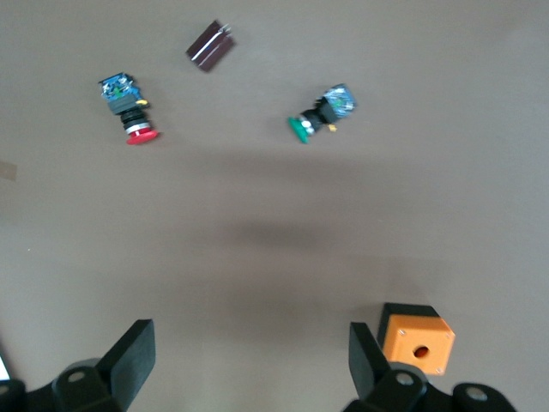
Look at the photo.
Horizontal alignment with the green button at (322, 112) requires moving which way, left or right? right
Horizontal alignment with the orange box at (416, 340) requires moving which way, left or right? right
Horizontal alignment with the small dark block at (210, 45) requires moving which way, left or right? left
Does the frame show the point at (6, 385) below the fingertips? yes
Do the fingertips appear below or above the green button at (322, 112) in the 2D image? below
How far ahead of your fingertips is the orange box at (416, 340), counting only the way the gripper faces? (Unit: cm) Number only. 26.5
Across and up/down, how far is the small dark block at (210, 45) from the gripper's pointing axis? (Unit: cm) 6.2 to the left, 21.8 up
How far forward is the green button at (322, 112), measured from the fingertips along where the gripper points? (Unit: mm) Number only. 249
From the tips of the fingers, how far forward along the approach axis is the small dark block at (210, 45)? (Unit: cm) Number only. 23.8
